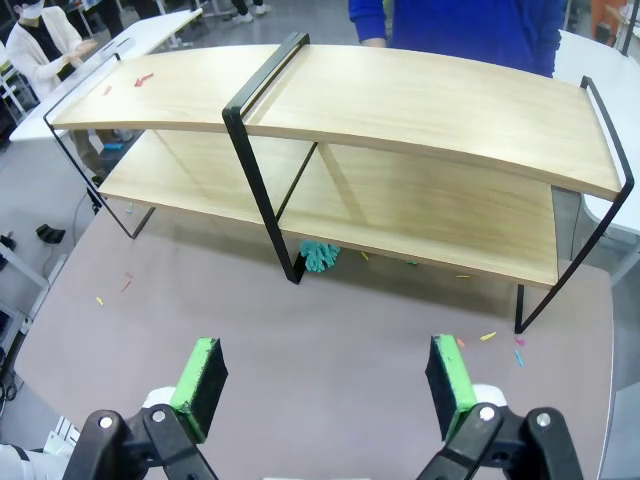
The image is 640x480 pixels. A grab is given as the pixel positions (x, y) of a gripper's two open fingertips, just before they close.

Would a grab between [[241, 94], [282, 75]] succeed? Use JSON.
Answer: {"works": false, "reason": "finger_hits_object"}

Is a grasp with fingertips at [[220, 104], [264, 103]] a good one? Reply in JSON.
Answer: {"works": false, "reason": "off_balance"}

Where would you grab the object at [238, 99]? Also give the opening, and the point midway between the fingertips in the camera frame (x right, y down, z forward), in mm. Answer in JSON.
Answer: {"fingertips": [[238, 82], [284, 92]], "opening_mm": 75, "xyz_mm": [-71, -188, 393]}

